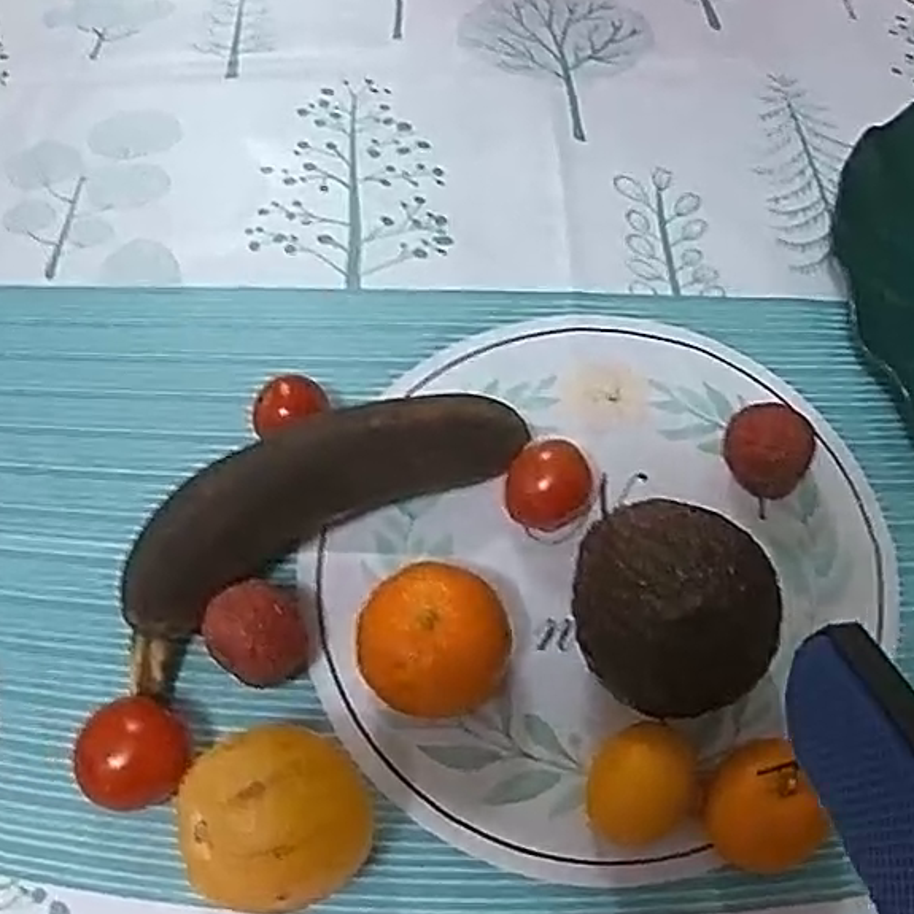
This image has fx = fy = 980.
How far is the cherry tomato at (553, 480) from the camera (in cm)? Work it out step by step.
Actual size ≈ 3.0 cm
Edges: (514, 520), (582, 453)
Size in pixels = √((582 - 514)² + (520 - 453)²) = 95 px
Distance from the camera = focal length · actual size / size in pixels = 980 · 3.0 / 95 = 30.9 cm
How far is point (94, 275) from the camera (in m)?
0.386
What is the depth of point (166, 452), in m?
0.338
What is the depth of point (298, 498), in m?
0.293
